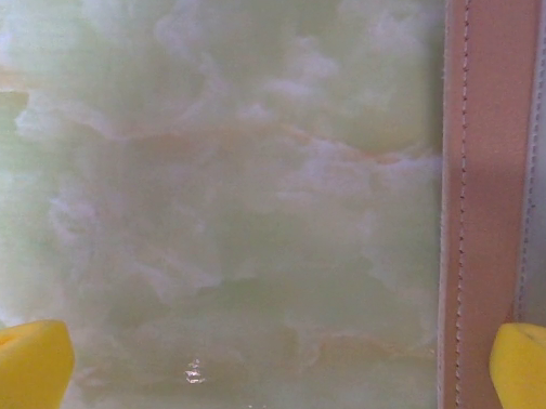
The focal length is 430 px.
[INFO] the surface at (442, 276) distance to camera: 4 inches.
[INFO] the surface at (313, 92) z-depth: 4 inches.
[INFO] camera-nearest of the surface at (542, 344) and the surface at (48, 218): The surface at (542, 344).
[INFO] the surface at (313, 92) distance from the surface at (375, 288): 2 inches.
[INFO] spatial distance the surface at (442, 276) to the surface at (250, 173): 2 inches.
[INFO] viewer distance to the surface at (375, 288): 4 inches.
